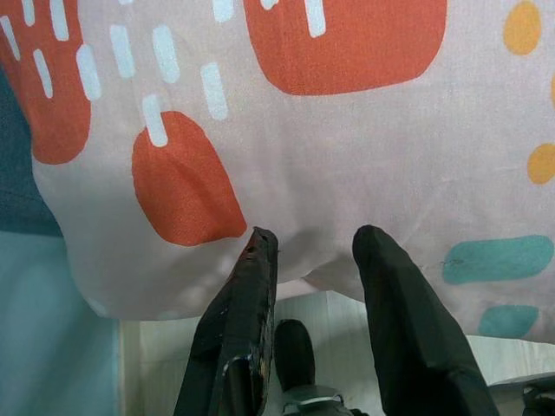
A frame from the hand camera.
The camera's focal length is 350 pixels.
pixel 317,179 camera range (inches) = 4.9
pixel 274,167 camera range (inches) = 4.8
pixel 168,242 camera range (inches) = 5.5
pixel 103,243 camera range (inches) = 5.7
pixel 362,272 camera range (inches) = 4.0
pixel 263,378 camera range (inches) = 2.8
